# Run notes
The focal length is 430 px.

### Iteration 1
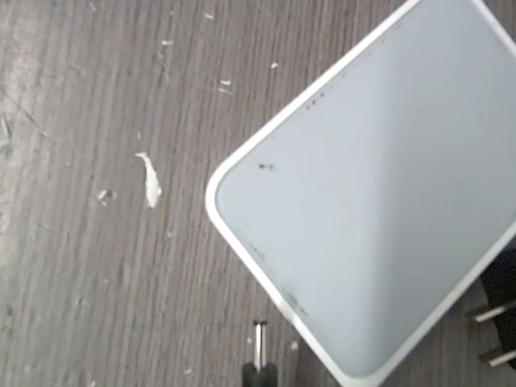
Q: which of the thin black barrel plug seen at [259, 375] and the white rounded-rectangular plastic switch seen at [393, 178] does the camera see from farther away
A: white rounded-rectangular plastic switch

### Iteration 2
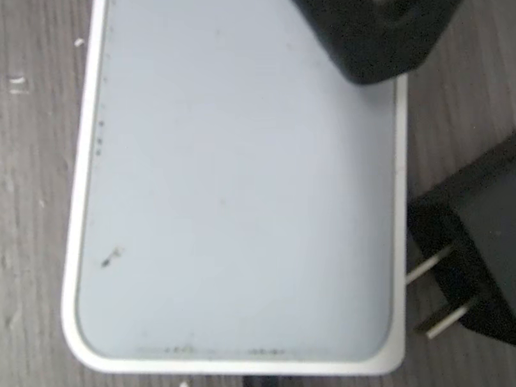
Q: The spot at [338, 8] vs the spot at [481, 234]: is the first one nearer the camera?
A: Yes
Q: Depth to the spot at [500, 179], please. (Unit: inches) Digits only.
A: 3.8
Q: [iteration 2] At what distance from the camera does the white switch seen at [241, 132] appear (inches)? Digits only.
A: 3.7
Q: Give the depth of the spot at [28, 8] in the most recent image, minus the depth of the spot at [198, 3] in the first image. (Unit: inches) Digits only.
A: -1.2
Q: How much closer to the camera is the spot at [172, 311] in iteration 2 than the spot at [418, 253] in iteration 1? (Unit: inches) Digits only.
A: 1.6
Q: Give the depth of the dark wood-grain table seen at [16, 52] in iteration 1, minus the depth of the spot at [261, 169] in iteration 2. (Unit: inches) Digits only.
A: 1.5
